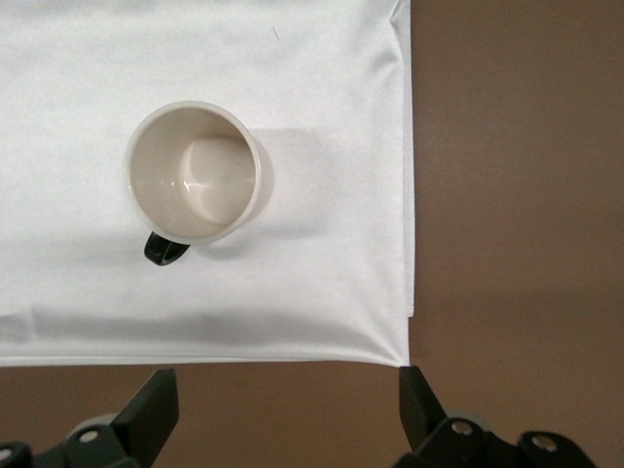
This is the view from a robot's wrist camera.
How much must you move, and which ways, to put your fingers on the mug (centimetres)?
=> left: 9.5 cm, then up: 10.1 cm, then forward: 18.5 cm
